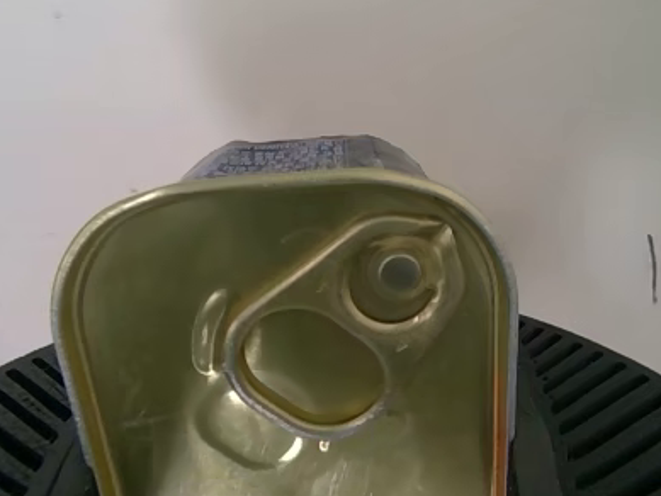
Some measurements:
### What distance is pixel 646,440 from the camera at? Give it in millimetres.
77 millimetres

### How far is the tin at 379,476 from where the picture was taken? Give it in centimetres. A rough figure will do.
8 centimetres

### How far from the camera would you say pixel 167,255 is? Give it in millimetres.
78 millimetres

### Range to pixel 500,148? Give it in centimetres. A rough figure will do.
19 centimetres

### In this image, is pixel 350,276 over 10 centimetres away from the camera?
no

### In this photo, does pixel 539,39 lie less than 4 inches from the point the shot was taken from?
no

